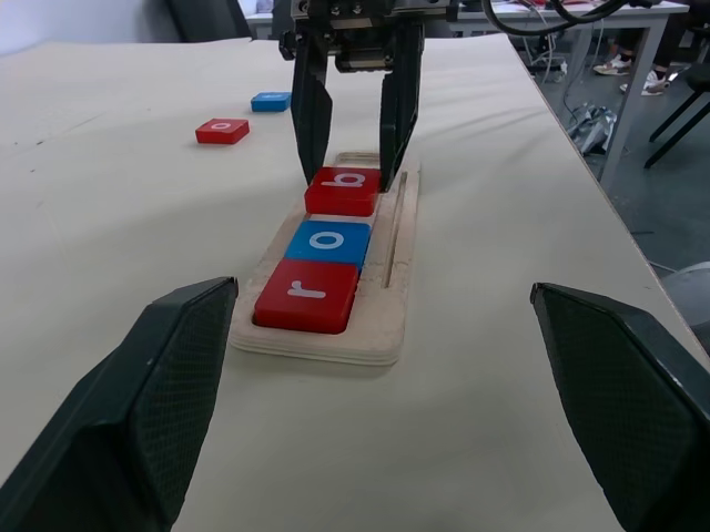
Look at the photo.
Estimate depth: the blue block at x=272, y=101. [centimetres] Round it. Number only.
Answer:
36
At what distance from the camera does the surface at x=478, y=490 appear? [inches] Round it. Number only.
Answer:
4
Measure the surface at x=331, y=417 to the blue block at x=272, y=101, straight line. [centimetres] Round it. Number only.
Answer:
30
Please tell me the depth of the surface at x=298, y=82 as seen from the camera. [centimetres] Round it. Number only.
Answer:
21
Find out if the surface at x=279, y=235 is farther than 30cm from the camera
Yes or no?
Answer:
No
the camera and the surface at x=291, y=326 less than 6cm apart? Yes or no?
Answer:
No
